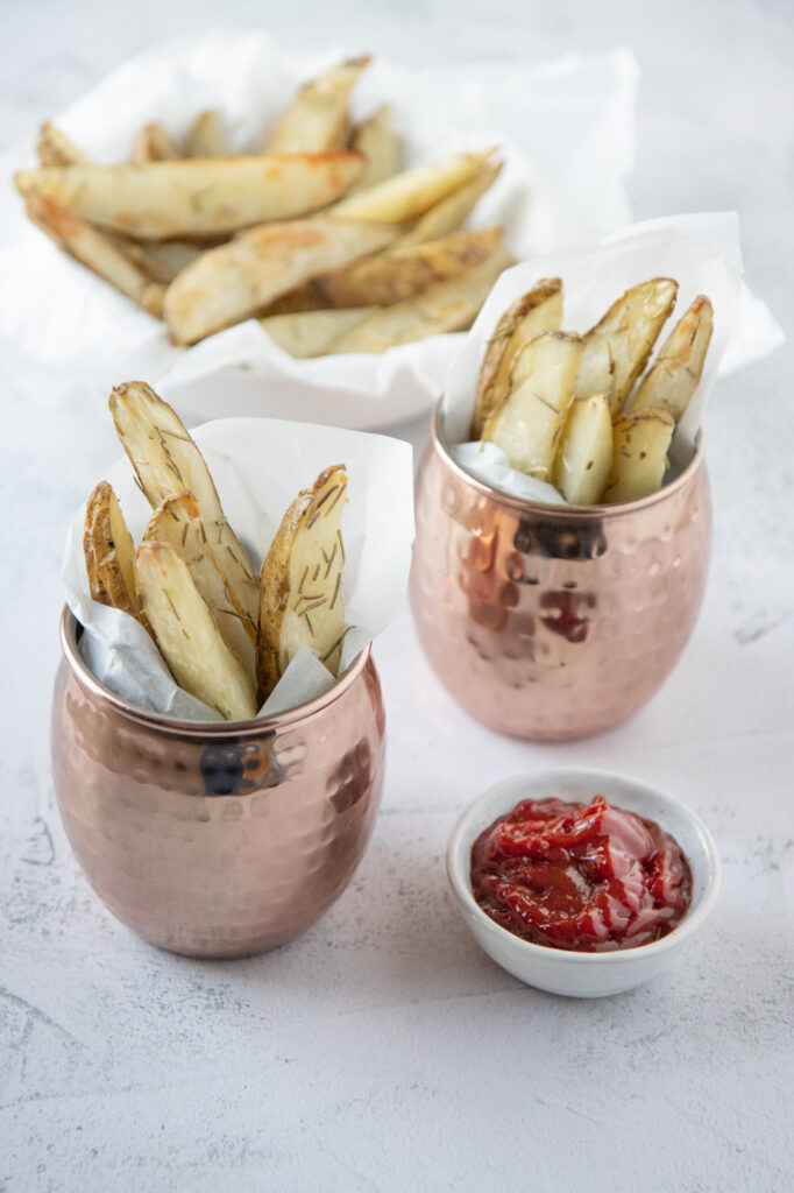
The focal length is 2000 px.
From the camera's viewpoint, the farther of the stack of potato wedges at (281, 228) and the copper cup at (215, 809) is the stack of potato wedges.
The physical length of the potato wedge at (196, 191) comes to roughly 125mm.
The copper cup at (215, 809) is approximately 81mm in width.
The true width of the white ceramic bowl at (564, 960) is 72mm.
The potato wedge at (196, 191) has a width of 29mm.
